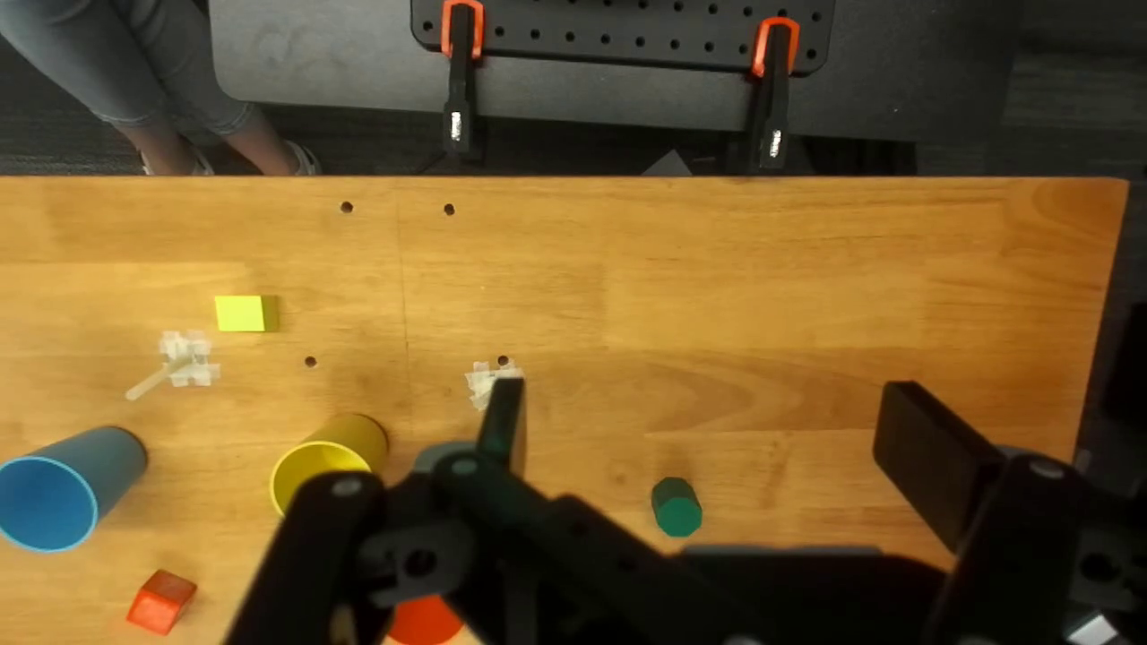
I want to know how far the yellow cup located at column 344, row 446 is from the red block located at column 165, row 594.

24.0 centimetres

Width of the green block located at column 675, row 498 please.

3.8 centimetres

Not the pixel distance, the real one: how far is the blue cup located at column 46, row 485 from the green block located at column 675, row 498?

50.3 centimetres

Along the viewing direction, how far away is the blue cup located at column 46, row 485?

51.9 centimetres

